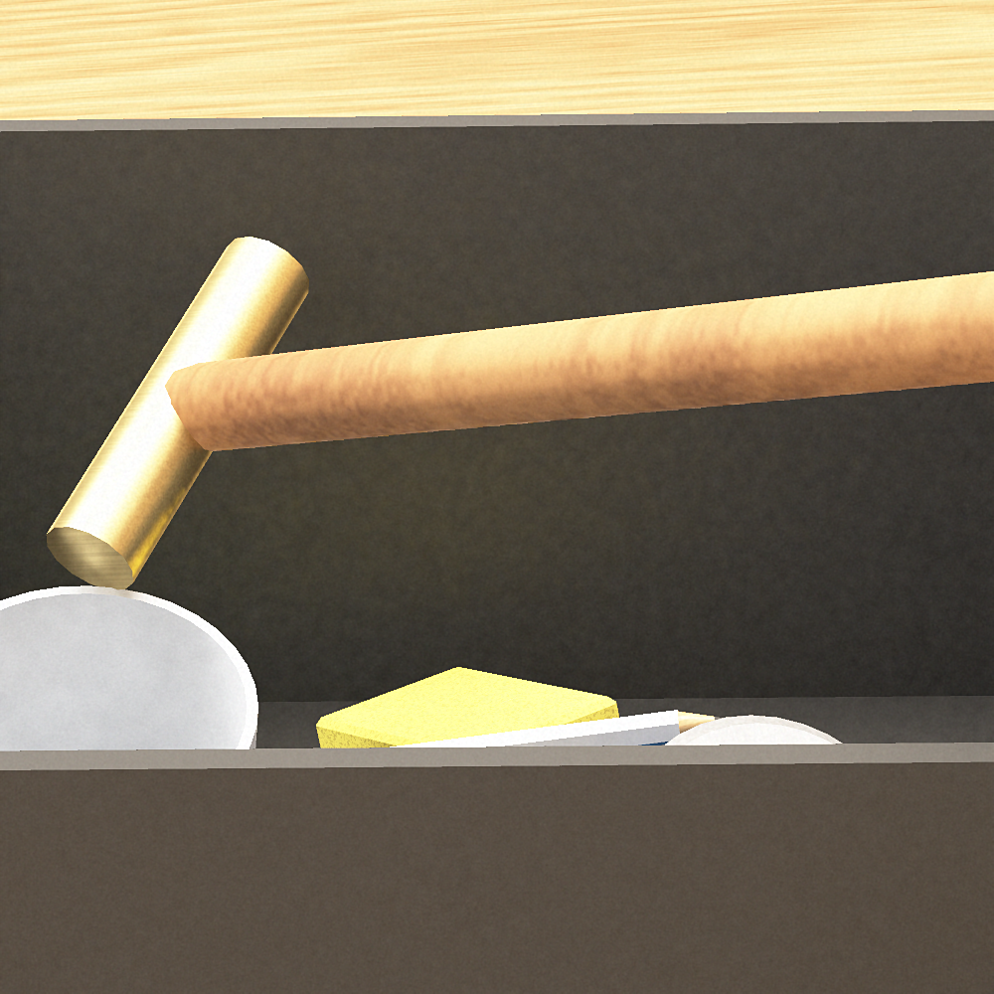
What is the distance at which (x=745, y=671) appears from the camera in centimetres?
109.4

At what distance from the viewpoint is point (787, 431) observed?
1.038m

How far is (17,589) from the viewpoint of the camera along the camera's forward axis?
1075mm

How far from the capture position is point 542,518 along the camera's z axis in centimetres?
105.8

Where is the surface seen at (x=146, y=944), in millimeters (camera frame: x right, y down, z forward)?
(-81, 104, 768)

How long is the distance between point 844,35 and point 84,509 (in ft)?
2.262

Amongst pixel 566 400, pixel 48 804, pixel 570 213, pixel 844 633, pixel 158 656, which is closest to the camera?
pixel 48 804

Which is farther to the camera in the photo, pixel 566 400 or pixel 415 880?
pixel 566 400

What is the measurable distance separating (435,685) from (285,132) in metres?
0.175

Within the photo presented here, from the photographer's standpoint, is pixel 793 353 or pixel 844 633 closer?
pixel 793 353

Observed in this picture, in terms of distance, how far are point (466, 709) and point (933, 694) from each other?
0.194 m

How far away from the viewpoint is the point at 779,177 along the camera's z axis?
0.985m

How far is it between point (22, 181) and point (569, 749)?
32.9 cm

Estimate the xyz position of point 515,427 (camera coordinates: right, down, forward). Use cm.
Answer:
(0.6, -2.2, 103.8)

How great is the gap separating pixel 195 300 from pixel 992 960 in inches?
12.25

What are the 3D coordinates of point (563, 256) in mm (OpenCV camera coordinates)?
(20, -73, 1002)

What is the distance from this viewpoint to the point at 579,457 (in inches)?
41.12

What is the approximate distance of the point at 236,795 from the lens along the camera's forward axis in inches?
29.20

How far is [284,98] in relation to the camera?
1.451 m

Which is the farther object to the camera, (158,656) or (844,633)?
(844,633)

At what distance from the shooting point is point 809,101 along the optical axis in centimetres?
144.2

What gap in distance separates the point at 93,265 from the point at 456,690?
0.557 feet

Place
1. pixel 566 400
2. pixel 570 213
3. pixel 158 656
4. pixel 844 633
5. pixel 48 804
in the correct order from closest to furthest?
pixel 48 804 → pixel 566 400 → pixel 158 656 → pixel 570 213 → pixel 844 633
